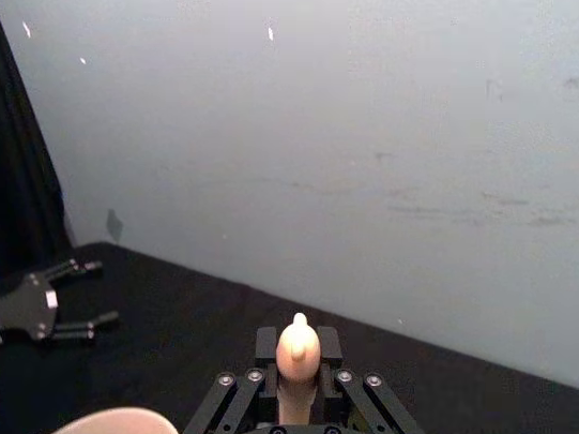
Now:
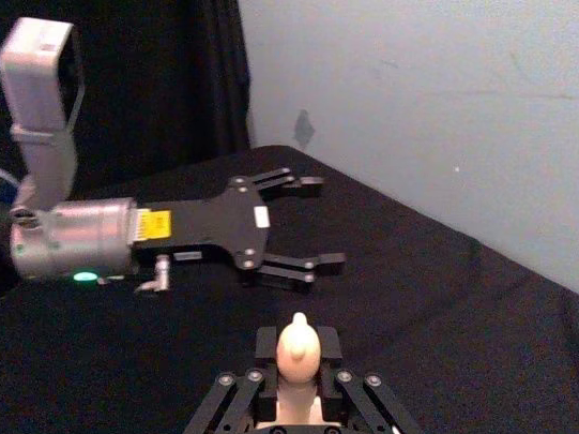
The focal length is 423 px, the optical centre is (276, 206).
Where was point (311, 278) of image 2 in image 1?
[93, 333]
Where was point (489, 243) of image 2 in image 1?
[257, 286]
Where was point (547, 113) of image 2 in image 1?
[259, 190]
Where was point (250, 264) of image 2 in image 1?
[43, 334]
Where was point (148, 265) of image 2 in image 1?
out of view
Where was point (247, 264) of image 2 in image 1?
[40, 335]
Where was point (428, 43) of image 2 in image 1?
[184, 151]
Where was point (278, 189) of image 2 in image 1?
[68, 276]
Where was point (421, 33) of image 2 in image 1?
[177, 144]
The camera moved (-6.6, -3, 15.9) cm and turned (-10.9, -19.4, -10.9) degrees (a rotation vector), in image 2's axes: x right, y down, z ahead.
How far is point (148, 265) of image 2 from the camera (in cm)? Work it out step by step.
Match in image 1: out of view, so can't triangulate
Depth by eye ≈ 30.2 cm
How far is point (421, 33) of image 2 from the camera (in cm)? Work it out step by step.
Match in image 1: (177, 144)
Lens distortion: small
Without the rotation = (177, 144) rotated by (10.9, 19.4, 10.9) degrees = (342, 55)
Shift in x = 342 - 421 = -79 px
Pixels from centre = 342 - 276 = 66 px
Depth = (focal length × move right - pixels from centre × move ahead) / shift = (423 × (-6.6) - 66 × 15.9) / (-79) = (-2791.8 - 1049.4) / (-79) = -3841.2 / (-79) = 48.6 cm
